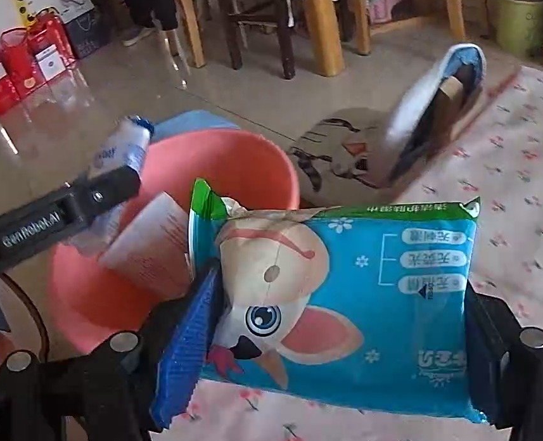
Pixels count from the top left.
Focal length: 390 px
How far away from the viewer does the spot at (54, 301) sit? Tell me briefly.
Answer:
Roughly 0.25 m.
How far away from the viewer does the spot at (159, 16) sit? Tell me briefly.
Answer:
Roughly 1.40 m.
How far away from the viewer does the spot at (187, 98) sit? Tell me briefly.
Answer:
Roughly 1.57 m.
